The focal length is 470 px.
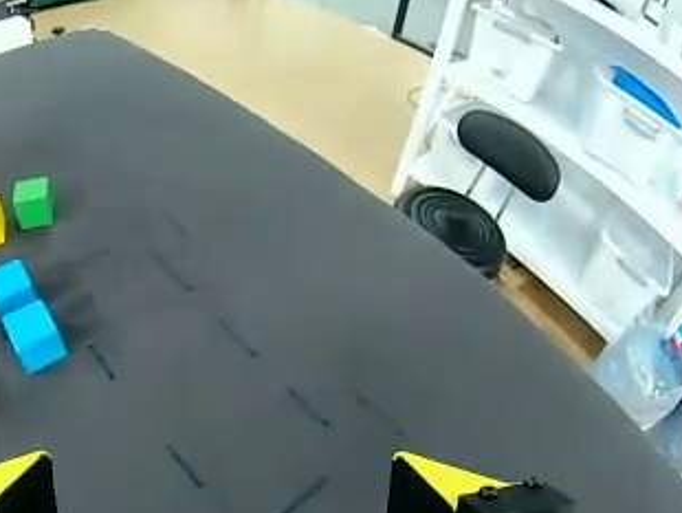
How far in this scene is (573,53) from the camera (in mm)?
1420

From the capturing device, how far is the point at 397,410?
0.297 m

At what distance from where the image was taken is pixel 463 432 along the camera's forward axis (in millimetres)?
297

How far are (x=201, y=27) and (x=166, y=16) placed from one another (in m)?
0.350

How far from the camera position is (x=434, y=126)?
1.643 m

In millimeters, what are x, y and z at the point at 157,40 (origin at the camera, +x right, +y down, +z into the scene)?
(-1041, -1346, 2458)

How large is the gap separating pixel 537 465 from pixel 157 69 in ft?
2.058

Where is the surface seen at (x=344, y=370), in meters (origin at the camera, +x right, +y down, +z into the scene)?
(0.003, 0.077, 0.308)

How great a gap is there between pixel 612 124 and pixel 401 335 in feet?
3.698

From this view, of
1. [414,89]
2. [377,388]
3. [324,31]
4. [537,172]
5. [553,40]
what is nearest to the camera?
[377,388]

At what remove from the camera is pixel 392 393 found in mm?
306

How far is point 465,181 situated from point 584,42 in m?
0.709

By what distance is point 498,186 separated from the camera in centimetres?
157.3

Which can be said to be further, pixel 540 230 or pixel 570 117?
pixel 540 230

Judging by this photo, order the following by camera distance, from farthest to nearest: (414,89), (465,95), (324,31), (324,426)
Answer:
(324,31) > (414,89) > (465,95) > (324,426)

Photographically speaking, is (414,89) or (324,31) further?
(324,31)

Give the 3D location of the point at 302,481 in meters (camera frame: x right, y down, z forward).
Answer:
(-0.018, 0.129, 0.246)

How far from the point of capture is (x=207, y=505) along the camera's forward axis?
220 mm

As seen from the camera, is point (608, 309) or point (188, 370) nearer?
point (188, 370)

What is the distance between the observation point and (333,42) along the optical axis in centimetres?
292.6

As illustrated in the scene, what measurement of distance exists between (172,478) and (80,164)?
1.043 ft

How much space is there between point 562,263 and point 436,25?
2.599m

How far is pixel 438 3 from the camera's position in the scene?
3.260 m
